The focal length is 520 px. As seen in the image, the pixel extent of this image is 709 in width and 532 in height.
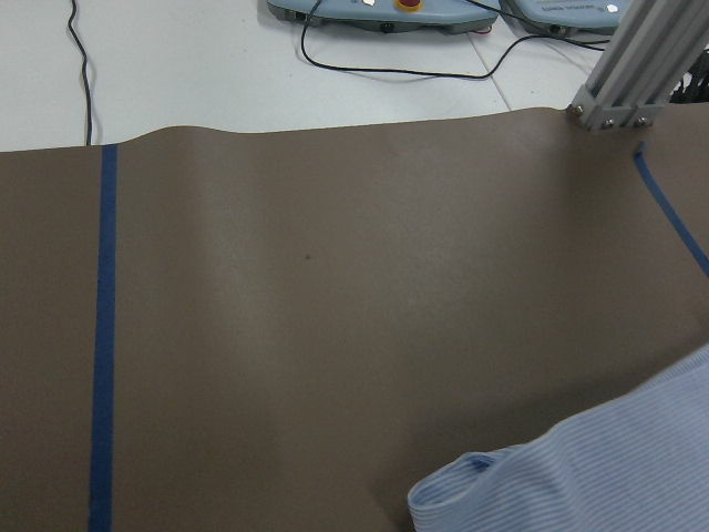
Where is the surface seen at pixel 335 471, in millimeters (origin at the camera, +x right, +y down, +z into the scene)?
(-10, 101, 258)

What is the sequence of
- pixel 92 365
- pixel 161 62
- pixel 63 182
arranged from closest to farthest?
pixel 92 365 → pixel 63 182 → pixel 161 62

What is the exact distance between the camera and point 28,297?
288 millimetres

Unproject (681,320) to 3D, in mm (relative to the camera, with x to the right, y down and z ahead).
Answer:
(212, 34, 334)

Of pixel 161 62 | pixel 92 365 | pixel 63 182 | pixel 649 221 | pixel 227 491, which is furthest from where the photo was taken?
pixel 161 62

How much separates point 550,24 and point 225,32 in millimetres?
421

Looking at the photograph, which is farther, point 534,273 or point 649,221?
point 649,221

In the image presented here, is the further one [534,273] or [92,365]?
[534,273]

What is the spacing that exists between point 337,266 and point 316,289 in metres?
0.022

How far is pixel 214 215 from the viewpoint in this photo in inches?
13.18

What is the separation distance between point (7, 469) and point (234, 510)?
0.108 m

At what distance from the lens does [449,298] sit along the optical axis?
32.1 cm

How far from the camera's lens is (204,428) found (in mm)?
261

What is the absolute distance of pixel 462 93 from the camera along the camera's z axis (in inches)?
23.95

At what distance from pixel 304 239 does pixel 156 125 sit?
279 millimetres

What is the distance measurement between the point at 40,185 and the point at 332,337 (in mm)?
214

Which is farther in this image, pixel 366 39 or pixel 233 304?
pixel 366 39

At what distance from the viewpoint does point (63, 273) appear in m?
0.299

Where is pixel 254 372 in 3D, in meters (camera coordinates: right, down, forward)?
(-0.055, 0.057, 0.280)

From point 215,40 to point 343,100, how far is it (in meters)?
0.175

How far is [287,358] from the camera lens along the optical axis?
28.7cm

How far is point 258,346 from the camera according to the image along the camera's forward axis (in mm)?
289

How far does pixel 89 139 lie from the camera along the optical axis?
19.53 inches
